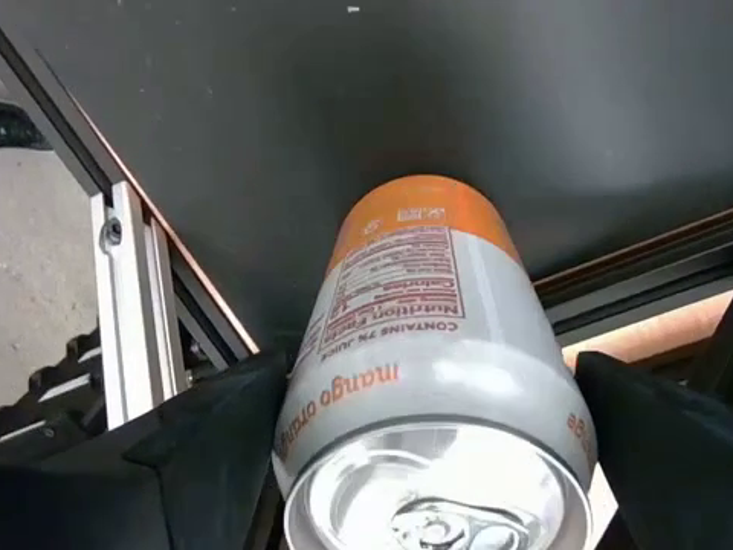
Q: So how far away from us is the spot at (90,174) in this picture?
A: Roughly 193 millimeters from the viewpoint.
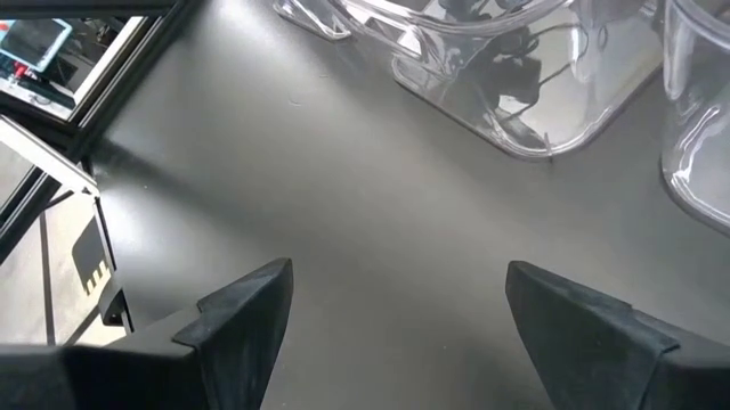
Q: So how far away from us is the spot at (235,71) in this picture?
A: Roughly 361 millimeters from the viewpoint.
